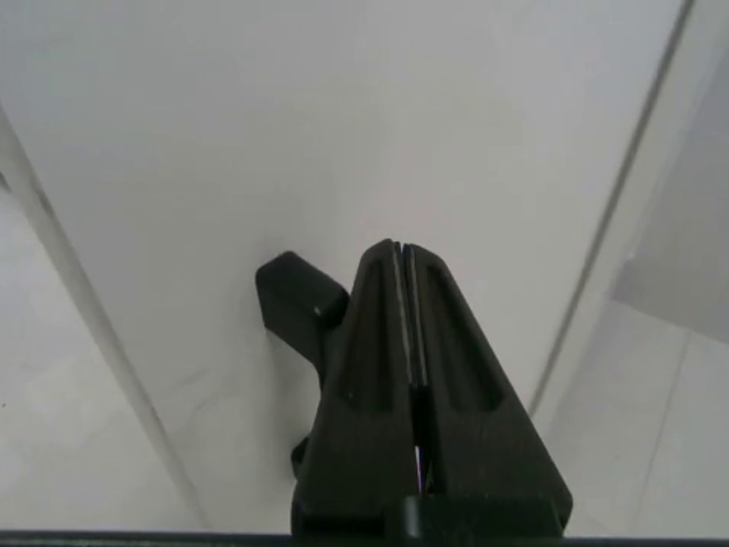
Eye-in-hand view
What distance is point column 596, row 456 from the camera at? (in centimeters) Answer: approx. 87.4 cm
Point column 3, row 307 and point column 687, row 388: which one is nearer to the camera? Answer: point column 687, row 388
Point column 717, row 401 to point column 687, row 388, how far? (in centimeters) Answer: approx. 5.5 cm
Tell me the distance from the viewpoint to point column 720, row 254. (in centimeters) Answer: approx. 94.9 cm
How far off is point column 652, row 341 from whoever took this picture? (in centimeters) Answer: approx. 108.9 cm
